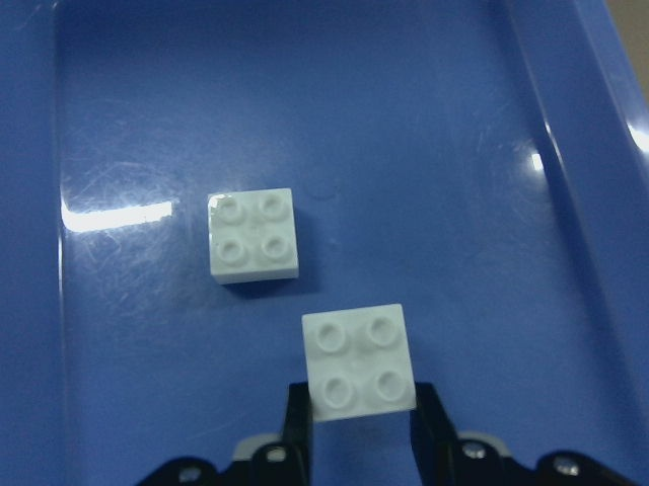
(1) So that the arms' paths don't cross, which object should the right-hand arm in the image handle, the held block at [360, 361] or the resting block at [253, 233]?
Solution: The held block.
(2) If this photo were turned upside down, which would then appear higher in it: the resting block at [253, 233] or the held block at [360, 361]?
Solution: The held block.
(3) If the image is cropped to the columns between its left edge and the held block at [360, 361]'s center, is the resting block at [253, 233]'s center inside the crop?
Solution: Yes.
